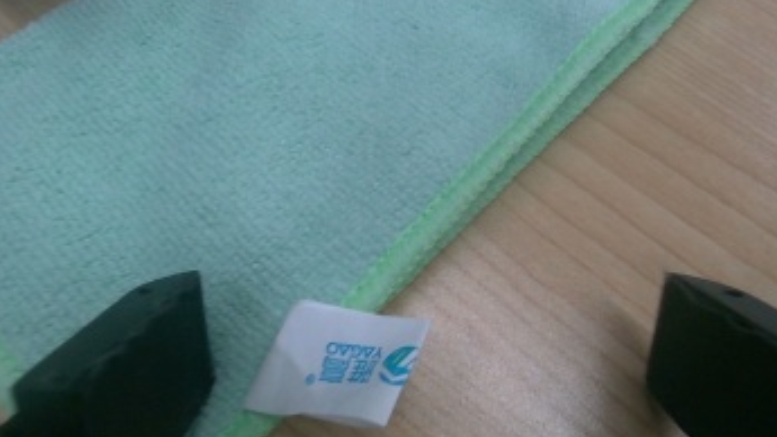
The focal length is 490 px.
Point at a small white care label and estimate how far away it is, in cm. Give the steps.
Pixel: (343, 354)
Opposite edges: (270, 354), (407, 377)
Size in pixels = sqrt((407 - 270)^2 + (377 - 354)^2) = 139 px
True size ≈ 2.8 cm
Depth = focal length * true size / size in pixels = 490 * 2.8 / 139 = 9.9 cm
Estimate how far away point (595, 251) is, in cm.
11.0
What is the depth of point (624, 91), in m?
0.128
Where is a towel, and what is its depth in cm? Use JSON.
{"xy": [266, 143], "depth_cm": 12.3}
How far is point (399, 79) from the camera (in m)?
0.130
